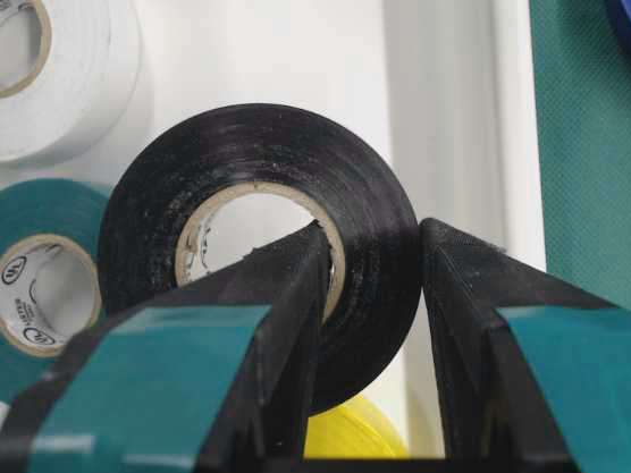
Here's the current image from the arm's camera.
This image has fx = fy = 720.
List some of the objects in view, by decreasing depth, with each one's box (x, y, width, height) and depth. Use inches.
blue tape roll: [0, 179, 110, 225]; 8.5 in
yellow tape roll: [305, 396, 104, 63]; 8.0 in

